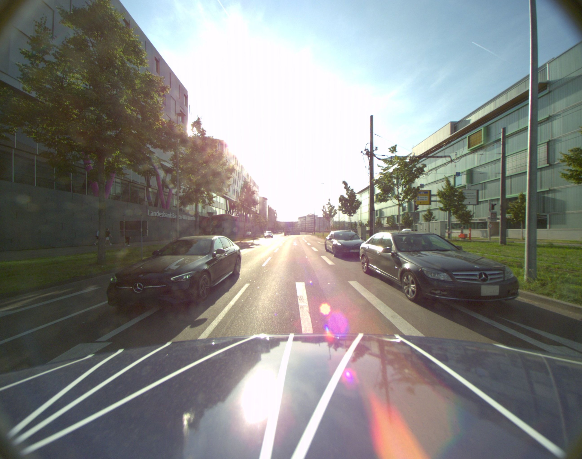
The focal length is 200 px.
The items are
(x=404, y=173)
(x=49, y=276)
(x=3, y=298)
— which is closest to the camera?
(x=3, y=298)

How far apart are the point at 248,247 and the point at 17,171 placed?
747 inches

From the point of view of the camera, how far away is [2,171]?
15330 mm

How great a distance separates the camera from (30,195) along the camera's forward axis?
50.7 feet

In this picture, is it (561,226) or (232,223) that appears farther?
(232,223)

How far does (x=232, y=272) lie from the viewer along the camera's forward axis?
6.91 meters

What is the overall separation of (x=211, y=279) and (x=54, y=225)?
21305mm

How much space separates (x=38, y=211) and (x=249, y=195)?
85.1 ft

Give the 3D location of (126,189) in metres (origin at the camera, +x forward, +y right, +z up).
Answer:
(26.22, -21.28, 5.46)

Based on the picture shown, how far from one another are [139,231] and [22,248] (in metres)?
12.3

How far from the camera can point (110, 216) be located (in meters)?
22.2

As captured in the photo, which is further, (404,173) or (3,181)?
(3,181)

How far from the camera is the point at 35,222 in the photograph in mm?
15658

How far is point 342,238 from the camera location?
1394 cm

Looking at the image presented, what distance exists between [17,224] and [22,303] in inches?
635

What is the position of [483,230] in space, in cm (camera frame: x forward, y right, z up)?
(3589, 3364, 29)

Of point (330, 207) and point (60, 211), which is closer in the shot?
point (60, 211)

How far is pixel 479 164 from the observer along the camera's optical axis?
4115 cm

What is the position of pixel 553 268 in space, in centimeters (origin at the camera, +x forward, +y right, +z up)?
(761, 974, -137)

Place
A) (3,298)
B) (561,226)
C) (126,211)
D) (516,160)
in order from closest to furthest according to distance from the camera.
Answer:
(3,298)
(126,211)
(561,226)
(516,160)

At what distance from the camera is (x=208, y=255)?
6.12 m

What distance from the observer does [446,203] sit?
2170cm

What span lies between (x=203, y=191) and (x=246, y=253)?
29.9 feet
